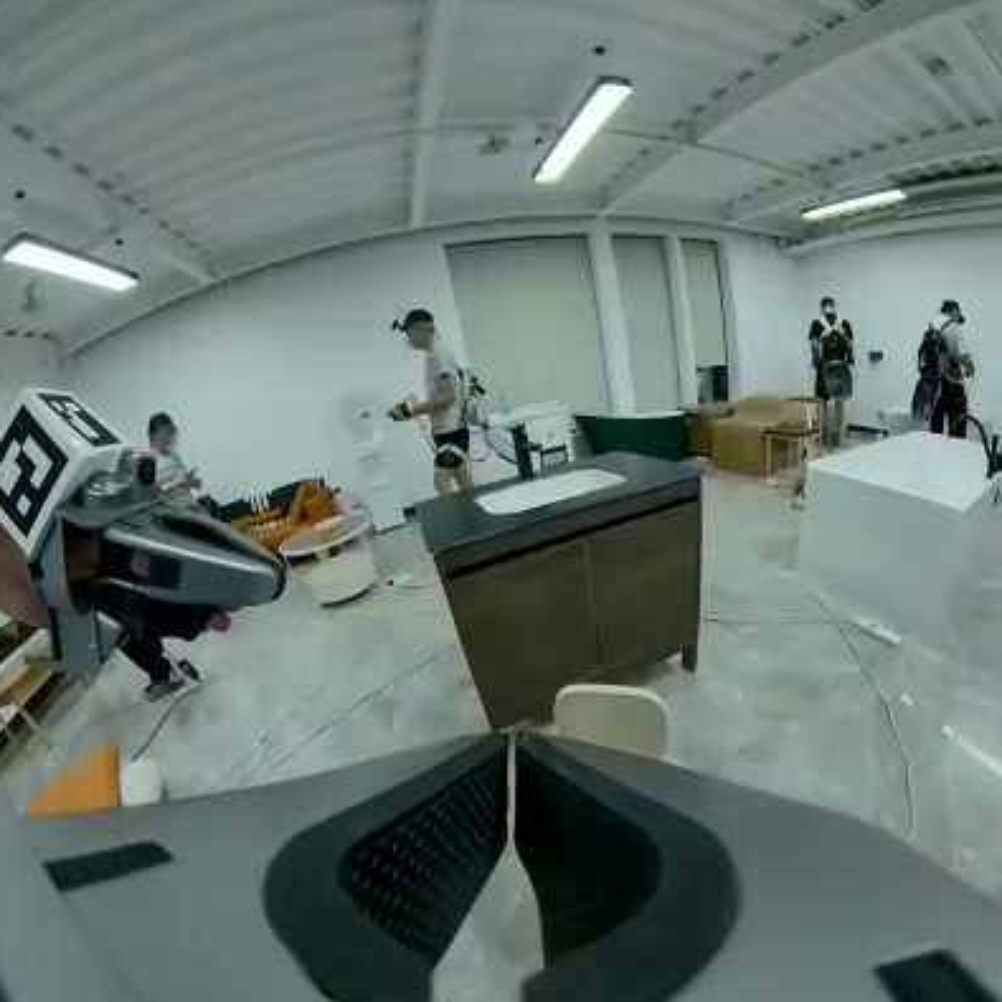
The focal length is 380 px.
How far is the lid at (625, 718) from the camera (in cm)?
59.8
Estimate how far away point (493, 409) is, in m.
3.892
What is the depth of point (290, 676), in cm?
172.4
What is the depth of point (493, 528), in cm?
90.8
